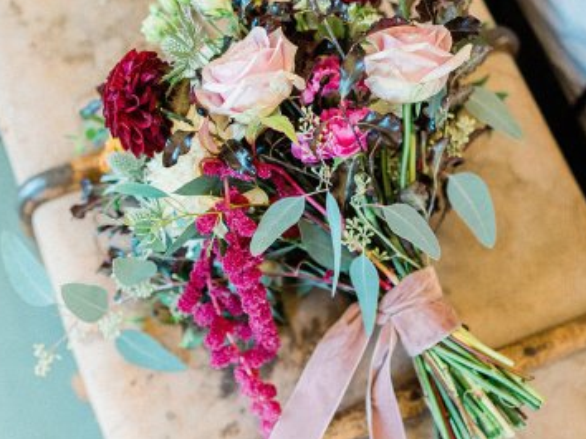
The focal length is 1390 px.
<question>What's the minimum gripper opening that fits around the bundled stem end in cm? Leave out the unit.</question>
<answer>7.5</answer>
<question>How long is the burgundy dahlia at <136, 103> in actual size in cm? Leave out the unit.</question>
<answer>7.3</answer>
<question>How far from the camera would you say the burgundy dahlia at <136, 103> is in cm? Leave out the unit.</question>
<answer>94.5</answer>
